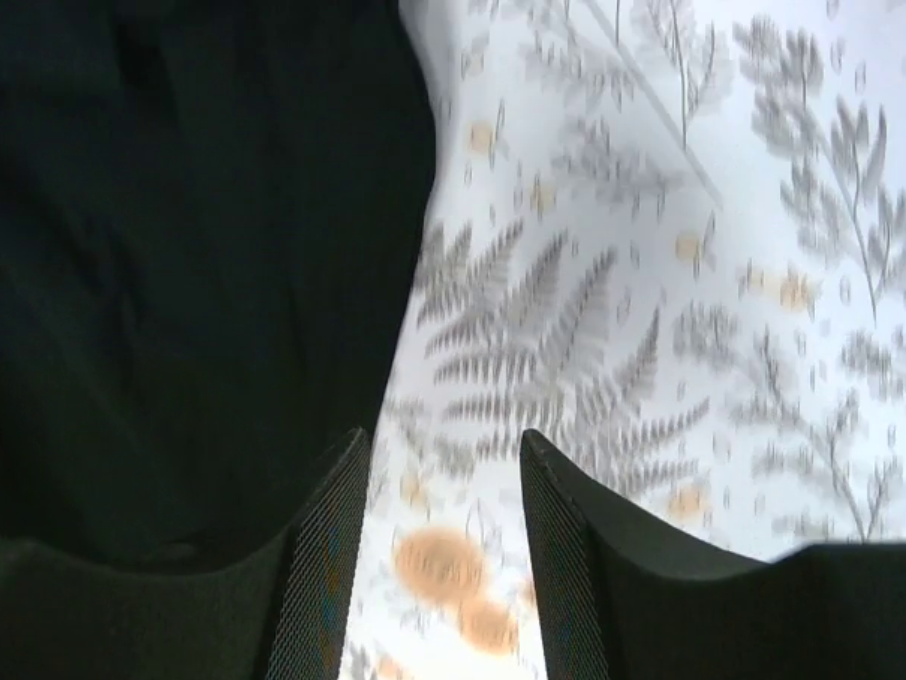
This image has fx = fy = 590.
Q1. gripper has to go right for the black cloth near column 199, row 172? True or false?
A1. False

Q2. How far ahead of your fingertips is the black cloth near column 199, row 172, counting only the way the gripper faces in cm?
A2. 13.2 centimetres

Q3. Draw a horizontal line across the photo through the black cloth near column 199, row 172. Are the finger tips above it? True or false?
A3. False

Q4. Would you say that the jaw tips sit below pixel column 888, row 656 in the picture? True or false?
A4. False

